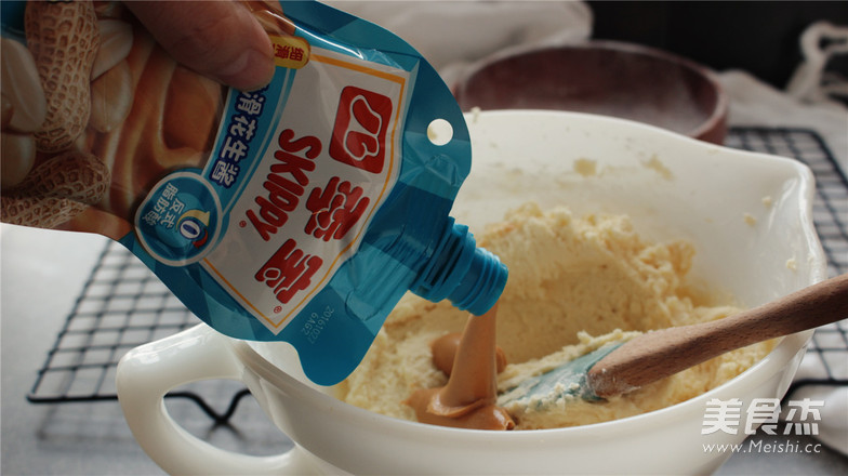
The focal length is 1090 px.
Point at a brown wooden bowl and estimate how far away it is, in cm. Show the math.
Pixel: (603, 87)
Edges: (466, 74), (726, 97)
Size in pixels = √((726 - 466)² + (97 - 74)²) = 261 px
Physical size ≈ 16.7 cm
Distance = focal length × physical size / size in pixels = 1090 × 16.7 / 261 = 69.7 cm
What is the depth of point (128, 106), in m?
0.323
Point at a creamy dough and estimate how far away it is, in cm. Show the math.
Pixel: (555, 317)
Edges: (338, 388), (733, 307)
Size in pixels = √((733 - 338)² + (388 - 307)²) = 403 px
Physical size ≈ 18.0 cm
Distance = focal length × physical size / size in pixels = 1090 × 18.0 / 403 = 48.7 cm
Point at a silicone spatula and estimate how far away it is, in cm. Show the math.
Pixel: (679, 348)
Edges: (501, 404), (845, 296)
Size in pixels = √((845 - 501)² + (404 - 296)²) = 361 px
Physical size ≈ 12.7 cm
Distance = focal length × physical size / size in pixels = 1090 × 12.7 / 361 = 38.3 cm
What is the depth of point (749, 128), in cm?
71.4
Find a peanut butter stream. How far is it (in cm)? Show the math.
Pixel: (466, 380)
Edges: (453, 426), (495, 305)
Size in pixels = √((495 - 453)² + (426 - 305)²) = 128 px
Physical size ≈ 4.9 cm
Distance = focal length × physical size / size in pixels = 1090 × 4.9 / 128 = 41.7 cm
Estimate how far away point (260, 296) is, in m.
0.360
